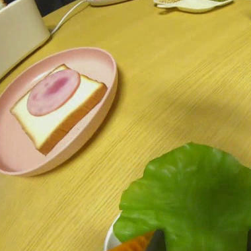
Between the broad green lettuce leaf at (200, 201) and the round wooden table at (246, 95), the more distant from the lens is the round wooden table.
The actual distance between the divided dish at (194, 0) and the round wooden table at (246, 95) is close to 13.1 inches.
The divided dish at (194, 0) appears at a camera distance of 15.4 inches.
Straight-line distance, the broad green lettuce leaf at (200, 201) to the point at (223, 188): 0.8 inches.
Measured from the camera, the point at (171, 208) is 5.6 inches away.
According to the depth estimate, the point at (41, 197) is 8.6 inches from the camera.
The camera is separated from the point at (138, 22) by 15.8 inches.
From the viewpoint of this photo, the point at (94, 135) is 9.6 inches away.
